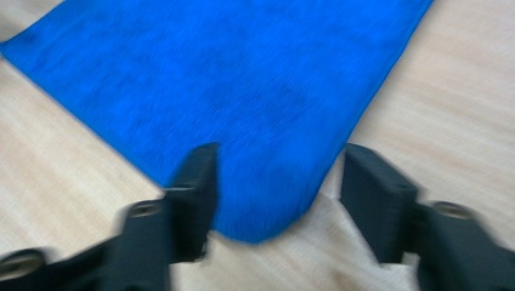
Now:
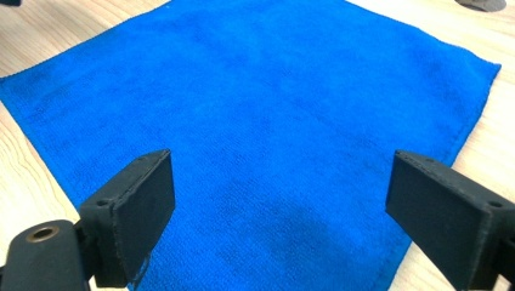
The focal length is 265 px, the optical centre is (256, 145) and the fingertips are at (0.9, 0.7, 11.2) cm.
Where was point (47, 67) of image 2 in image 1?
[38, 27]
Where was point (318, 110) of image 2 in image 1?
[288, 14]
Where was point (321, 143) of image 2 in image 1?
[292, 40]
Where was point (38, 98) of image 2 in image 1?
[37, 53]
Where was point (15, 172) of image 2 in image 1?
[33, 114]
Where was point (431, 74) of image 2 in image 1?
out of view
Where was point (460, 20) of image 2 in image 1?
out of view
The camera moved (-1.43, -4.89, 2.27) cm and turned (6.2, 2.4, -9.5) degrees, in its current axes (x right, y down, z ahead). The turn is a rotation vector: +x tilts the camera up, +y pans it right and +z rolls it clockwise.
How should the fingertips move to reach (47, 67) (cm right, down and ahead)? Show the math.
In image 1: (38, 27)
Lens distortion: small
With the camera's turn undone = (38, 27) rotated by (-6.2, -2.4, 9.5) degrees = (50, 22)
Parallax in y = 22 - 67 = -45 px
Pixels from centre = 22 - 145 = -123 px
Depth = (focal length * move down - pixels from centre * move ahead) / parallax = (265 * (-4.89) - (-123) * 2.27) / (-45) = (-1295.85 - (-279.21)) / (-45) = -1016.64 / (-45) = 22.6 cm
Right of the camera: about -18.1 cm
Down from the camera: about -6.8 cm
From the fingertips = (right, down, depth) - fingertips = (-18.1, -6.8, 22.6) - (0.9, 0.7, 11.2) = (-19.0, -7.5, 11.4) cm
Is that point where the fingertips would close? no
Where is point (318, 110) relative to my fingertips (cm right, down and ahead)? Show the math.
In image 1: (288, 14)
Lens distortion: small
With the camera's turn undone = (288, 14) rotated by (-6.2, -2.4, 9.5) degrees = (293, 54)
Parallax in y = 54 - 110 = -56 px
Pixels from centre = 54 - 145 = -91 px
Depth = (focal length * move down - pixels from centre * move ahead) / parallax = (265 * (-4.89) - (-91) * 2.27) / (-56) = (-1295.85 - (-206.57)) / (-56) = -1089.28 / (-56) = 19.5 cm
Right of the camera = (x - centre x) * depth / focal length = (318 - 256) * 19.5 / 265 = 4.6 cm
Down from the camera = (y - centre y) * depth / focal length = (110 - 145) * 19.5 / 265 = -2.6 cm
From the fingertips = (right, down, depth) - fingertips = (4.6, -2.6, 19.5) - (0.9, 0.7, 11.2) = (3.7, -3.3, 8.3) cm
Is that point where the fingertips would close? no
